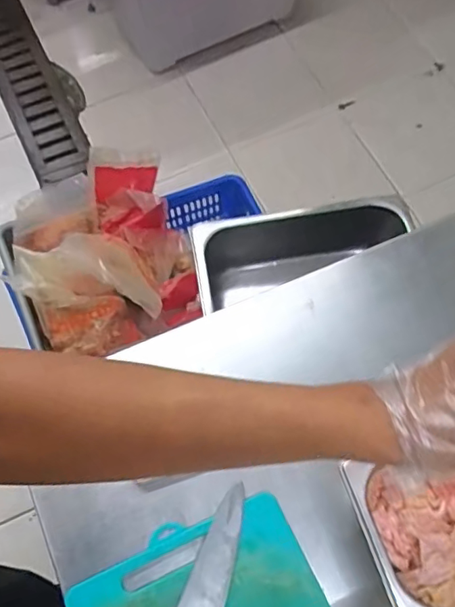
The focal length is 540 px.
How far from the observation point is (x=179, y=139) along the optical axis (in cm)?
193.2

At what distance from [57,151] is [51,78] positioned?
276 millimetres

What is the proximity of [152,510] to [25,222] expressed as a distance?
697 mm

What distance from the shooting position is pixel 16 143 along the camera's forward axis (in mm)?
1860

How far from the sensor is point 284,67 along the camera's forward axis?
6.439ft

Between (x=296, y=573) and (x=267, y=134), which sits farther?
(x=267, y=134)

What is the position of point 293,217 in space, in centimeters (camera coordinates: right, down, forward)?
(9.7, -12.6, 83.2)

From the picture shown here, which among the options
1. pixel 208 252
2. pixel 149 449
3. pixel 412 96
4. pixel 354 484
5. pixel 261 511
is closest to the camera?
pixel 149 449

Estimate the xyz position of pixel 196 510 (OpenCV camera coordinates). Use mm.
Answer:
(-34, 228, 574)

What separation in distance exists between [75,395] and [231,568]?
13.44 inches

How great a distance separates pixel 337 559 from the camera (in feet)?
1.833

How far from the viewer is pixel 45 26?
221.9 centimetres

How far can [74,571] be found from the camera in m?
0.556

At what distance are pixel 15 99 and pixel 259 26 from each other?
0.911 meters

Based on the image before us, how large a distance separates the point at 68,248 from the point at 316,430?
28.39 inches

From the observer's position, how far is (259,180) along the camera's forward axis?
78.59 inches

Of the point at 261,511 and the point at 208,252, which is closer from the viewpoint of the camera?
the point at 261,511

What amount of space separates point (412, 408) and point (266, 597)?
1.126ft

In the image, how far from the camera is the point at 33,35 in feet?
6.194

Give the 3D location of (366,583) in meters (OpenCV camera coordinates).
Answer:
(0.147, 0.295, 0.544)

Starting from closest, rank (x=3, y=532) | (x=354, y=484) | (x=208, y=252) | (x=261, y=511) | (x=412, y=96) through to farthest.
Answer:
(x=354, y=484) < (x=261, y=511) < (x=208, y=252) < (x=3, y=532) < (x=412, y=96)

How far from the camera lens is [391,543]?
1.607ft
